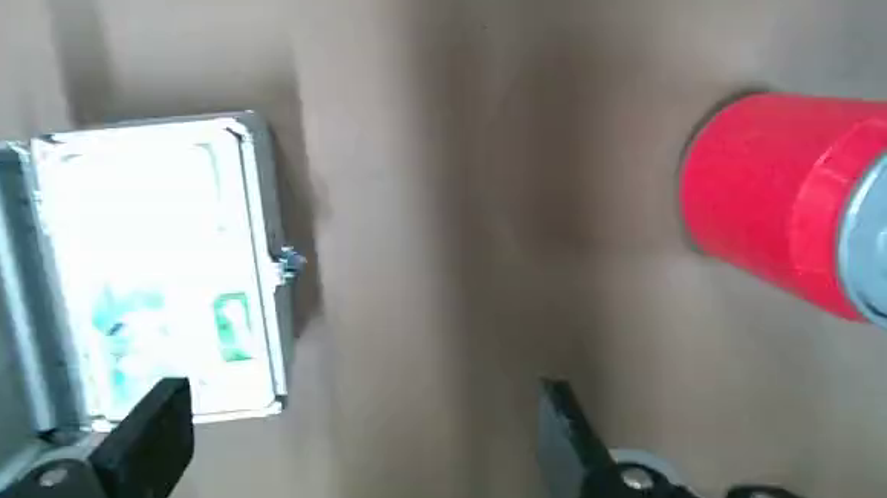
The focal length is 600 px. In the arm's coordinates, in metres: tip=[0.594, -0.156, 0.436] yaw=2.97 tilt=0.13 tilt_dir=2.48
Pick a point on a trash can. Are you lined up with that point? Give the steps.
Trash can: pixel (780, 214)
Where the gripper would land: (349, 168)
Error right in the picture ≈ 0.340 m
Error up in the picture ≈ -0.024 m
Picture right, in the arm's axes = (cos(yaw), sin(yaw)) = (cos(2.97), sin(2.97)) = (-0.985, 0.171)
Picture up, in the arm's axes = (-sin(yaw), cos(yaw)) = (-0.171, -0.985)
Move = error right × picture right + error up × picture up = 0.340 × (-0.985, 0.171) + (-0.024) × (-0.171, -0.985) = (-0.331, 0.082) m
New position = tip + move = (0.594, -0.156) + (-0.331, 0.082) = (0.263, -0.074) m
Distance to move = √((-0.331)² + 0.082²) = 0.341 m
Lined up (within 0.02 m)? 0.341 ≥ 0.02, so no
